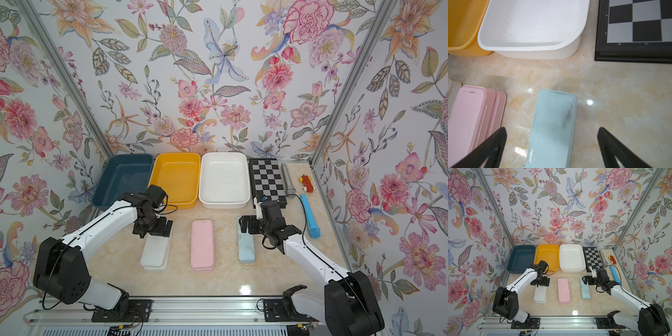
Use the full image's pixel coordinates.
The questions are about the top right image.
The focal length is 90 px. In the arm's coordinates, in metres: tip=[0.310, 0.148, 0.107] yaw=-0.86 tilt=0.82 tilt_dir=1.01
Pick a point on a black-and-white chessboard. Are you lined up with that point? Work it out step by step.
Black-and-white chessboard: at (641, 29)
Going straight down, the gripper lands at: (562, 128)
Offset right in the picture: about 0.131 m
Offset up in the picture: about 0.139 m
Picture right, in the arm's axes = (cos(yaw), sin(yaw)) = (cos(-0.86), sin(-0.86)) = (0.652, -0.758)
Picture up, in the arm's axes = (-sin(yaw), cos(yaw)) = (0.758, 0.652)
Move = offset right * picture right + offset up * picture up = 0.131 * (0.652, -0.758) + 0.139 * (0.758, 0.652) = (0.191, -0.009) m
Goal = tip + move = (0.310, 0.148) + (0.191, -0.009) = (0.501, 0.139) m
Distance to move = sqrt(0.191^2 + (-0.009)^2) = 0.191 m
Lined up (within 0.02 m)? 0.191 >= 0.02, so no
